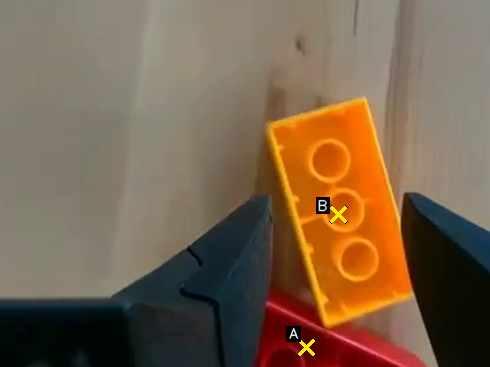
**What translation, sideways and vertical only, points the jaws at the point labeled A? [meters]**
left by 0.009 meters, then down by 0.049 meters

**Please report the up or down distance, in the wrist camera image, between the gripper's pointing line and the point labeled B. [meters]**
down by 0.012 meters

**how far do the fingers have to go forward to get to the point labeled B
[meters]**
0.019 meters

